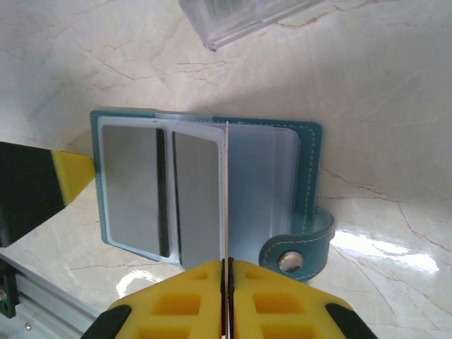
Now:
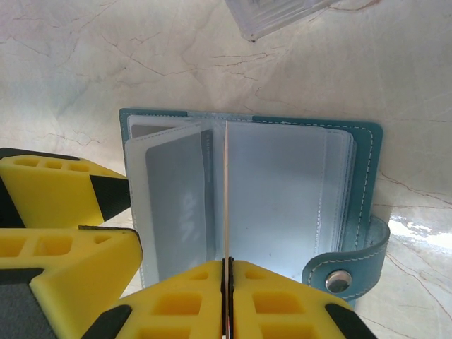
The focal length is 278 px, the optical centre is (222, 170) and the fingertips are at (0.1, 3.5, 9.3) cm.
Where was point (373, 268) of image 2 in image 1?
[321, 250]
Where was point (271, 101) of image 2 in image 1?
[229, 103]
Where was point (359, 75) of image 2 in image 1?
[302, 81]
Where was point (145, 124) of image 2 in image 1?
[114, 125]
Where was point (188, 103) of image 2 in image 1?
[155, 106]
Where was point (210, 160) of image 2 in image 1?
[174, 158]
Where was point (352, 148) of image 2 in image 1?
[297, 145]
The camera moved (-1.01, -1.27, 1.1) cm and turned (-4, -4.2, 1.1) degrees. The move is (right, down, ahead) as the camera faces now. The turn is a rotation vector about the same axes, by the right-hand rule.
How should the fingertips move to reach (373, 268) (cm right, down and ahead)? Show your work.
In image 1: (321, 250)
Lens distortion: small
With the camera's turn undone = (321, 250) rotated by (4, 4.2, -1.1) degrees = (344, 229)
Disparity in y = 229 - 268 = -39 px
Pixels from centre = 229 - 170 = 59 px
Depth = (focal length · move down - pixels from centre · move ahead) / disparity = (278 · (-1.27) - 59 · 1.1) / (-39) = (-353.06 - 64.9) / (-39) = -417.96 / (-39) = 10.7 cm
Right of the camera = (x - centre x) · depth / focal length = (373 - 222) · 10.7 / 278 = 5.8 cm
Down from the camera = (y - centre y) · depth / focal length = (268 - 170) · 10.7 / 278 = 3.8 cm
Offset = (right, down, depth) - fingertips = (5.8, 3.8, 10.7) - (0.1, 3.5, 9.3) = (5.7, 0.3, 1.4) cm
Between the fingers? no
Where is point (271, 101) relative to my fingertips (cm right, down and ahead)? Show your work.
In image 1: (229, 103)
Lens distortion: small
With the camera's turn undone = (229, 103) rotated by (4, 4.2, -1.1) degrees = (248, 81)
Disparity in x = 248 - 271 = -23 px
Pixels from centre = 248 - 222 = 26 px
Depth = (focal length · move right - pixels from centre · move ahead) / disparity = (278 · (-1.01) - 26 · 1.1) / (-23) = (-280.78 - 28.6) / (-23) = -309.38 / (-23) = 13.5 cm
Right of the camera = (x - centre x) · depth / focal length = (271 - 222) · 13.5 / 278 = 2.4 cm
Down from the camera = (y - centre y) · depth / focal length = (101 - 170) · 13.5 / 278 = -3.4 cm
Offset = (right, down, depth) - fingertips = (2.4, -3.4, 13.5) - (0.1, 3.5, 9.3) = (2.3, -6.9, 4.2) cm
Between the fingers? no
